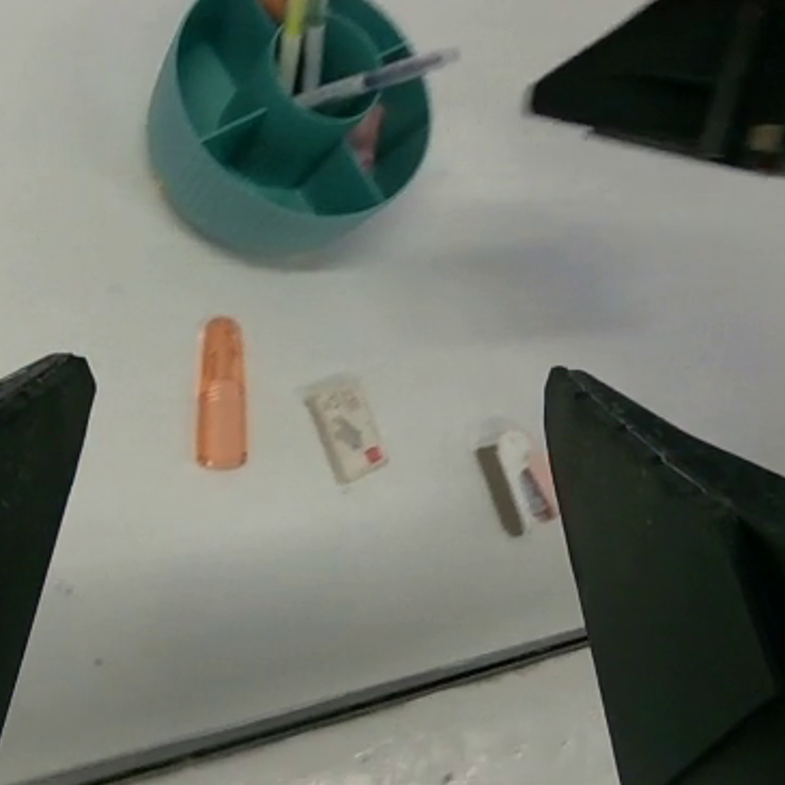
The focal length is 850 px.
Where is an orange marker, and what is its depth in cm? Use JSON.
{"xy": [220, 441], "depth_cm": 46.6}
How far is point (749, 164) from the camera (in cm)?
30.2
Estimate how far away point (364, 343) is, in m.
0.53
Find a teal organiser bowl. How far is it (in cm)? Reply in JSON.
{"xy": [306, 181], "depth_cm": 49.5}
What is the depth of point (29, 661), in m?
0.41
